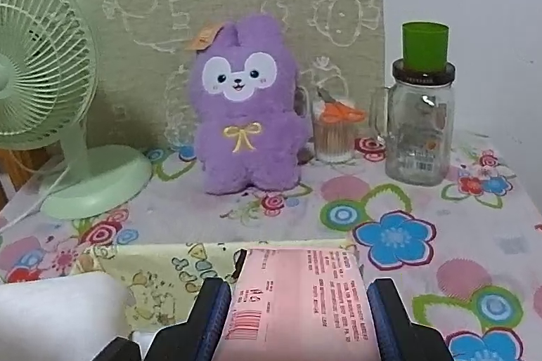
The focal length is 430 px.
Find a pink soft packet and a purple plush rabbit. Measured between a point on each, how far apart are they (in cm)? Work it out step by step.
Pink soft packet: pixel (299, 348), depth ≈ 9.4 cm
Purple plush rabbit: pixel (252, 135), depth ≈ 49.0 cm
Offset in the image plane ≈ 10.4 cm
Depth offset = 49.0 − 9.4 = 39.6 cm
Total distance = √(offset in the image plane² + depth offset²) = √(10.4² + 39.6²) = 40.9 cm
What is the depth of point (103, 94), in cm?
60.4
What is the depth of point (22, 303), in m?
0.131
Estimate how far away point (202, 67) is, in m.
0.509
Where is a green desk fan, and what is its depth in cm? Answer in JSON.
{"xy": [10, 41], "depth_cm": 33.8}
